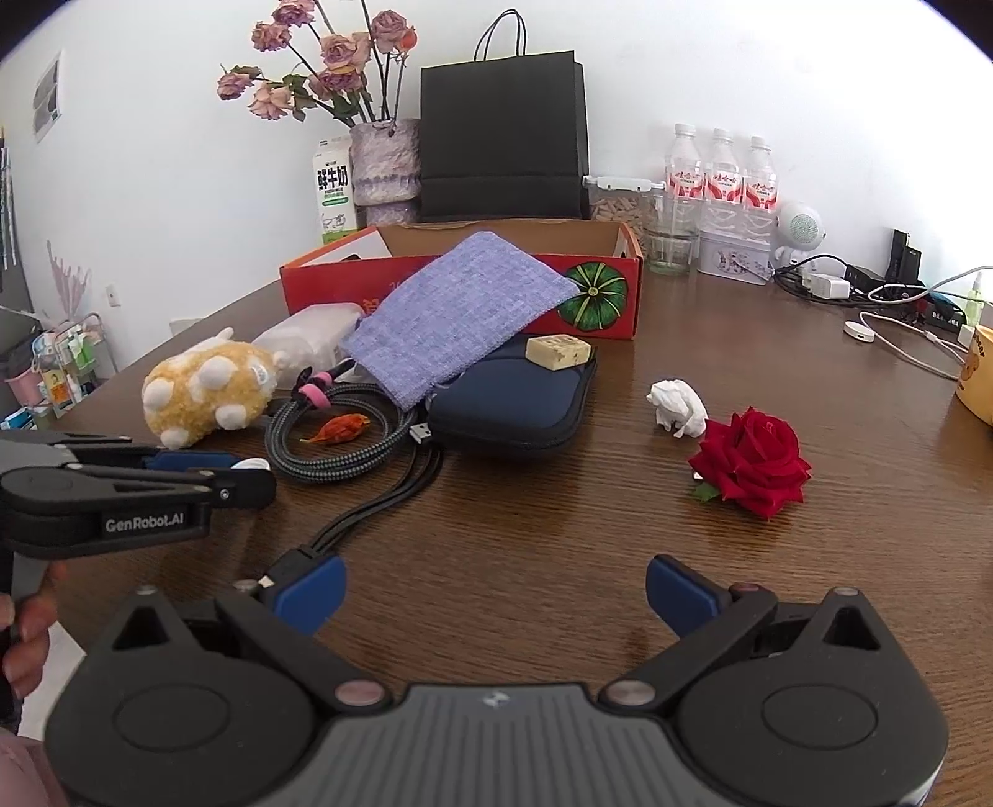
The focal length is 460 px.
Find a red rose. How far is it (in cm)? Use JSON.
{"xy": [753, 460], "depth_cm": 19.1}
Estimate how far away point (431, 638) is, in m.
0.160
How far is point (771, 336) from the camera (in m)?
0.395
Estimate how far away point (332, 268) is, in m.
0.377
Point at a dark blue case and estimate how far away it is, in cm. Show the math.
Position in the image: (504, 407)
Opposite edges: (449, 384), (583, 411)
Size in the image = √((583 − 449)² + (411 − 384)²) = 137 px
True size ≈ 7.0 cm
Depth = focal length × true size / size in the image = 460 × 7.0 / 137 = 23.5 cm
